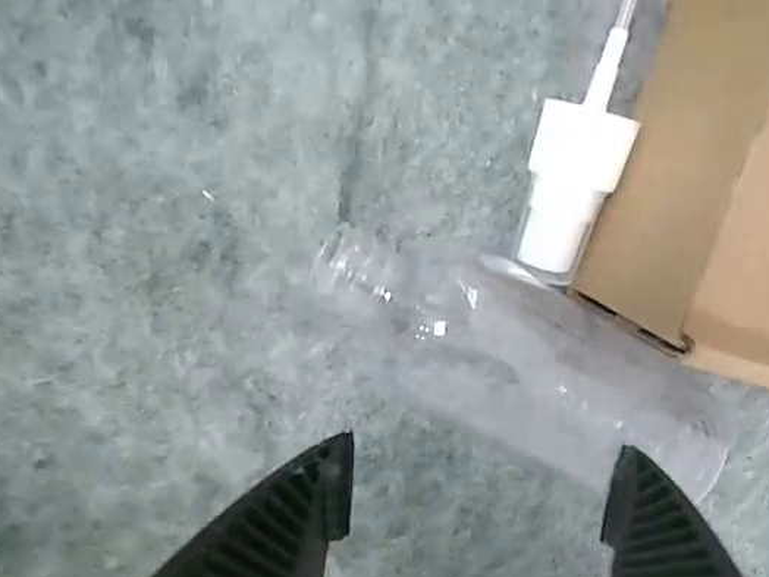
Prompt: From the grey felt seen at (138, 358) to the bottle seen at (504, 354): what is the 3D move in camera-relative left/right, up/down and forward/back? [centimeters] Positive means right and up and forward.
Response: (+9.5, +0.1, +2.9)

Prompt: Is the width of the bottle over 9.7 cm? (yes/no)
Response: no

